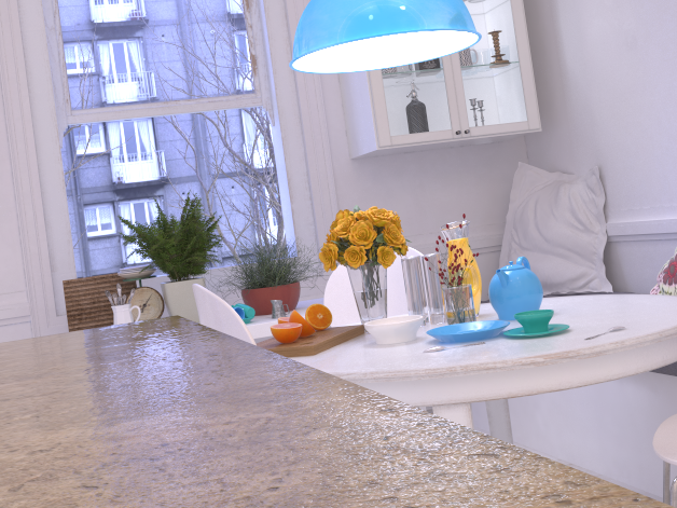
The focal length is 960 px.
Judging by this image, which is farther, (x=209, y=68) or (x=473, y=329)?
(x=209, y=68)

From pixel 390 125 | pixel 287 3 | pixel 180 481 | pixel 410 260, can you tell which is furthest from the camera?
pixel 287 3

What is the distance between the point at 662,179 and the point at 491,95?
0.90 m

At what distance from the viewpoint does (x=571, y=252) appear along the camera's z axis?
171 inches

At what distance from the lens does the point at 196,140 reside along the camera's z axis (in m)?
7.72

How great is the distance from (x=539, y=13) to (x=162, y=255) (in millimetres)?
2181

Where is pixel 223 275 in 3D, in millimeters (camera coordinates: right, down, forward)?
(-534, 99, 4440)

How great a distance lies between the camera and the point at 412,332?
233cm

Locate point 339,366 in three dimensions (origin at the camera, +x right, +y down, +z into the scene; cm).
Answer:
(0, 24, 208)

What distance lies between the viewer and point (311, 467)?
37 cm

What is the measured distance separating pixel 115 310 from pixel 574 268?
2.05m

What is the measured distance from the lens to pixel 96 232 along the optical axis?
24.5 ft

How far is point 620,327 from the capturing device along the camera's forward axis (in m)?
2.05

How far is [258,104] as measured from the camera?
4595 mm

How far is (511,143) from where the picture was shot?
4843 mm

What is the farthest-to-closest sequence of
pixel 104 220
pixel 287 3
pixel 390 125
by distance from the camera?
pixel 104 220 > pixel 287 3 > pixel 390 125

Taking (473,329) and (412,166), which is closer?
(473,329)

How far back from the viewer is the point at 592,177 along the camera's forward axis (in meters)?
4.30

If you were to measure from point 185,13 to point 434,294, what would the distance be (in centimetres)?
249

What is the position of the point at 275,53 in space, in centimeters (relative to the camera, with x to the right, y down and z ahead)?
(-30, -96, 452)

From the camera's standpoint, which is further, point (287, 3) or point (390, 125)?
point (287, 3)

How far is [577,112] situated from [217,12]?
1.77 metres

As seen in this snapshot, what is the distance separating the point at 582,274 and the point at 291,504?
4.10 metres
